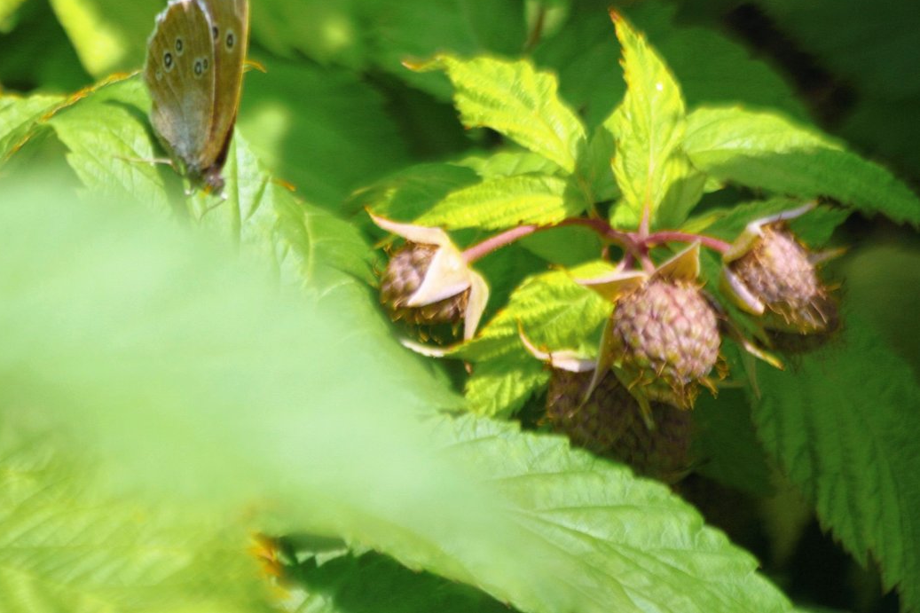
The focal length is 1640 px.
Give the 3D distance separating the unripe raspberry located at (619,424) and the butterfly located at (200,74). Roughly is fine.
My estimate is 5 cm.
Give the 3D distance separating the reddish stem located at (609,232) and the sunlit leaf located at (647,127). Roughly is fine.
My estimate is 1 cm.
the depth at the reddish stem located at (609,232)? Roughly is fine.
The depth is 16 cm.
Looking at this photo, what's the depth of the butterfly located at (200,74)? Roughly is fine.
It's about 16 cm away.
